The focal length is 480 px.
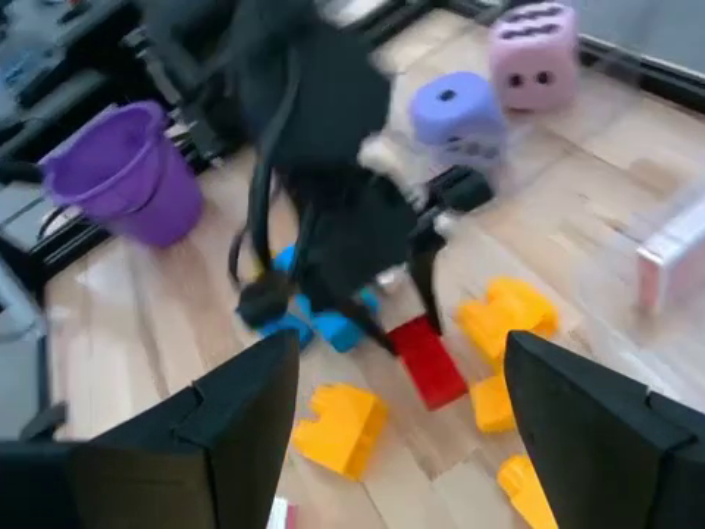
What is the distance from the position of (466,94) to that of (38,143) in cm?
84.6

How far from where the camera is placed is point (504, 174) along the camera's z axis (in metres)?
0.491

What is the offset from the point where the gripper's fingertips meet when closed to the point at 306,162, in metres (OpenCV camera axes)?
(-0.033, -0.065, 0.108)

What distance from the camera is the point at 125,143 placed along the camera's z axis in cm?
63.9

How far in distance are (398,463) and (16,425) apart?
48.1 centimetres

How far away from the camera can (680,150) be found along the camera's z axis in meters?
0.430

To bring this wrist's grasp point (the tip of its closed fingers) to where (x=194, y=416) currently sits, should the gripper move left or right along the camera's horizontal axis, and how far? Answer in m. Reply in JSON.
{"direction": "left", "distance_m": 0.034}

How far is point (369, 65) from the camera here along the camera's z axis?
212mm

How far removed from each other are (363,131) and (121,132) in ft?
1.738

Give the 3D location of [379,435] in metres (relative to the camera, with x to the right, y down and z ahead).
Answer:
(0.022, 0.139, 0.385)

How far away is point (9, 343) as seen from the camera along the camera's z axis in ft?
2.207

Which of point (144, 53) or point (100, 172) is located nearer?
point (100, 172)

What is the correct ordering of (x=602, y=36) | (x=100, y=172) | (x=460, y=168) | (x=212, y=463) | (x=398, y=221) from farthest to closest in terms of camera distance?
(x=100, y=172) > (x=602, y=36) > (x=460, y=168) > (x=398, y=221) > (x=212, y=463)

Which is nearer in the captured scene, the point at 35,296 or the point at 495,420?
the point at 495,420

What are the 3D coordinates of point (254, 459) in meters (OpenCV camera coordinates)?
(-0.016, 0.031, 0.077)

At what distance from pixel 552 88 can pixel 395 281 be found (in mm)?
264

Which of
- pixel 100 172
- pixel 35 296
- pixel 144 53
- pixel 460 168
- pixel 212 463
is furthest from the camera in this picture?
pixel 144 53

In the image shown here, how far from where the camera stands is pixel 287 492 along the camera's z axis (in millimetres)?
387

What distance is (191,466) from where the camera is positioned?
55 millimetres

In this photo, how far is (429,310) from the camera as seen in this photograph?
339 mm

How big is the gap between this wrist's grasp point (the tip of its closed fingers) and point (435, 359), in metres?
0.240

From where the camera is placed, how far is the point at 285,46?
0.667ft

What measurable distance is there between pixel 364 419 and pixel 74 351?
0.418 meters

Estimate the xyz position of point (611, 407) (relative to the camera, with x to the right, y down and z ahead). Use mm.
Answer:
(38, 21, 68)

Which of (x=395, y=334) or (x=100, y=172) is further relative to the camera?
(x=100, y=172)

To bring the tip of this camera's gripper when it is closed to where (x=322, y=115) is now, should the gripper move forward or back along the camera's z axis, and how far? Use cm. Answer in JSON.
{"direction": "forward", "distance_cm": 10.3}

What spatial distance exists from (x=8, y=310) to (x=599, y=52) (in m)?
0.846
